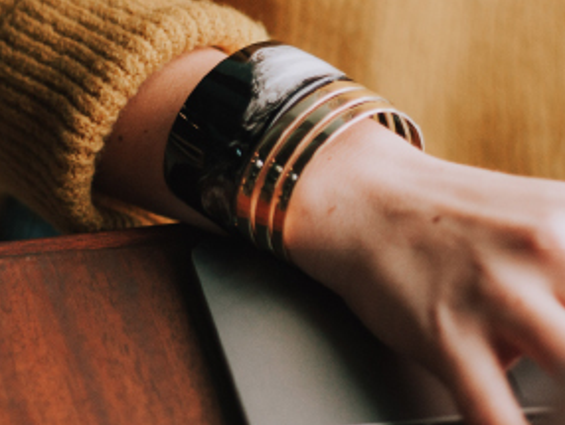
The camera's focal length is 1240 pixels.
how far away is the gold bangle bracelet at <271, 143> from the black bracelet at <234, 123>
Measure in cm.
1.5 cm.
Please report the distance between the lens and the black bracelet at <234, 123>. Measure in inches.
16.8 in.
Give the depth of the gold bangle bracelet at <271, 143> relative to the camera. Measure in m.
0.422 m.
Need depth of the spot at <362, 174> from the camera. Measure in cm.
42.5 cm.
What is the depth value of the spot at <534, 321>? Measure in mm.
369 mm.
